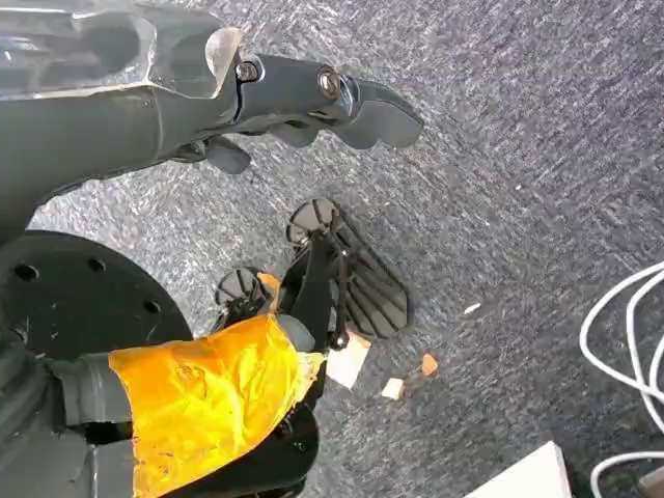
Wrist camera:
Operator: Can you measure the spot at x=513, y=320 to the spot at x=606, y=306, in millimeters?
Robot: roughly 119 millimeters
Operator: How far into the scene is the spot at x=606, y=306, counting from the camera, in millimeters?
Robot: roughly 618 millimeters
Operator: Measure the spot at x=603, y=385 to the spot at x=641, y=364, straight line. (Unit: millimeters)
Robot: roughly 55 millimeters
Operator: Now determine: the spot at x=267, y=269 or the spot at x=513, y=320, which is farther from the camera?
Robot: the spot at x=267, y=269
Operator: Please verify whether the lens is less than 900 millimeters from the spot at x=641, y=364.
Robot: yes
Operator: What's the spatial distance between the spot at x=267, y=269 and the spot at x=324, y=212, in millimeters?
Robot: roughly 159 millimeters
